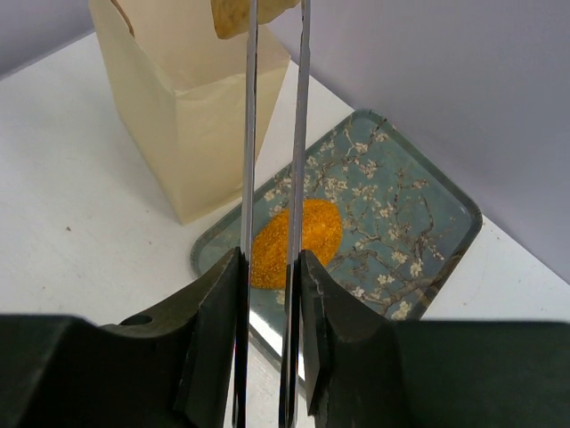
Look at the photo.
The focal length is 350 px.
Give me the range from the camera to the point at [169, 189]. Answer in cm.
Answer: 47.0cm or so.
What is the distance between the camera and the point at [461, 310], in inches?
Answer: The camera is 22.0in from the point at [461, 310].
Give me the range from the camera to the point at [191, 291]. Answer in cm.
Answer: It's roughly 9.9cm from the lens.
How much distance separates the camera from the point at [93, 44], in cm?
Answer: Around 58.3cm.
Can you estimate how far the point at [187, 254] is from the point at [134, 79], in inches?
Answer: Approximately 9.3in.
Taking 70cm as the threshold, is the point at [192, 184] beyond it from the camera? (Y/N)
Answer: N
